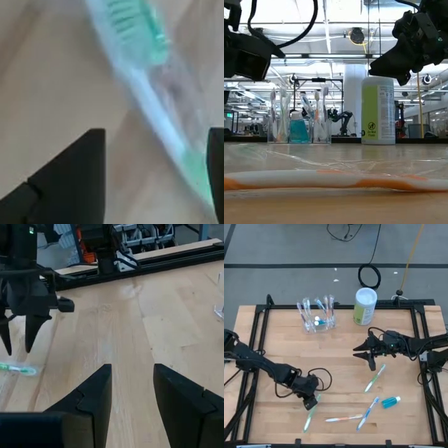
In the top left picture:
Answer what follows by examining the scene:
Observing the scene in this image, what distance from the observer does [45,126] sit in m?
0.132

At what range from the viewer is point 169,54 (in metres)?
0.145

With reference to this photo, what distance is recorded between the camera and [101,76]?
0.446 ft

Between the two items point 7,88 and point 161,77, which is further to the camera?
point 161,77

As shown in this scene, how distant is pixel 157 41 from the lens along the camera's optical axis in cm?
14.1

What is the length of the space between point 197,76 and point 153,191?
0.045 m

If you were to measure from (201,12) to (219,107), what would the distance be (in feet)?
0.124

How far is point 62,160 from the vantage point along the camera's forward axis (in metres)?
0.086

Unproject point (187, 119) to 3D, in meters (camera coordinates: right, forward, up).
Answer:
(0.028, 0.156, -0.003)

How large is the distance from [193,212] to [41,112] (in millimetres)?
77

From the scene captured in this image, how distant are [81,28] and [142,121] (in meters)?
0.040

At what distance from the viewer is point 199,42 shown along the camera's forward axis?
0.150 m

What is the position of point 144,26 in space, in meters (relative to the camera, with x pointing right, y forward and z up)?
(0.011, 0.137, 0.028)

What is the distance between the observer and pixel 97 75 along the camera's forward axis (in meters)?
0.135

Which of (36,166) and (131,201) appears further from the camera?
(131,201)

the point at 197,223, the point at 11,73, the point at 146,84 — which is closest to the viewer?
the point at 11,73

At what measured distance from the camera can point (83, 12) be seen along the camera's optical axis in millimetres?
127

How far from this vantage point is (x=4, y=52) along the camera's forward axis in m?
0.120

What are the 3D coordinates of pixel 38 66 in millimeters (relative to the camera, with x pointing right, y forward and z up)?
(-22, 126, 14)

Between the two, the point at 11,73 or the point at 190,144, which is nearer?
the point at 11,73

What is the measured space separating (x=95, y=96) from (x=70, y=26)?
2.4 centimetres

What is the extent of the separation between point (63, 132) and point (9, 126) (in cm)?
1.7

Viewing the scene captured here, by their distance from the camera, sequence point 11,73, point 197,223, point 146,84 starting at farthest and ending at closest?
point 197,223, point 146,84, point 11,73
